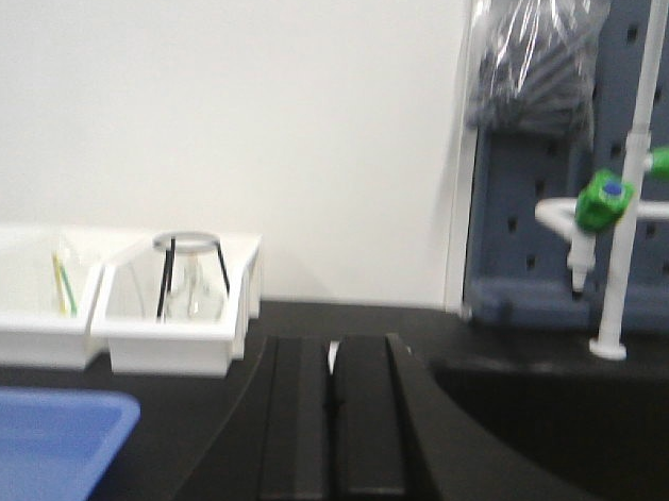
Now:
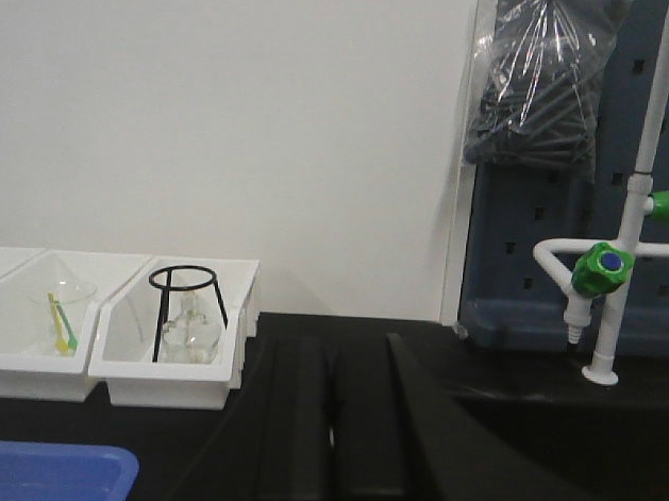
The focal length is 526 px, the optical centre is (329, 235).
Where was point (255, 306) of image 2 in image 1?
[258, 285]
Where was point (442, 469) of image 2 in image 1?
on the gripper
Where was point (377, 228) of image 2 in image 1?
[379, 207]
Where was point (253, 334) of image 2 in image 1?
[256, 314]
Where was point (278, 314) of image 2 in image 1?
[280, 299]
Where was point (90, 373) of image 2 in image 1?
[92, 332]
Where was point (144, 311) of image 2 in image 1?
[146, 283]
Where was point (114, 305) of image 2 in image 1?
[117, 267]
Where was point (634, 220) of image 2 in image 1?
[634, 174]
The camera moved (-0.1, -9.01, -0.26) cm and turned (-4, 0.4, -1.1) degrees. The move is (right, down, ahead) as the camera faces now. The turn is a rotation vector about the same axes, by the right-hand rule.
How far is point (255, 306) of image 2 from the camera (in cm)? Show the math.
In image 1: (258, 285)
Lens distortion: small
Without the rotation = (258, 285) rotated by (4, -0.4, 1.1) degrees = (254, 247)
Shift in y = 247 - 306 = -59 px
Pixels from centre = 247 - 235 = 12 px
Depth = (focal length * move down - pixels from centre * move ahead) / shift = (526 * (-9.01) - 12 * (-0.26)) / (-59) = (-4739.26 - (-3.12)) / (-59) = -4736.14 / (-59) = 80.3 cm
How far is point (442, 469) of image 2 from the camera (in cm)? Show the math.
In image 1: it moves with the camera, so can't triangulate
Estimated depth ≈ 6.8 cm
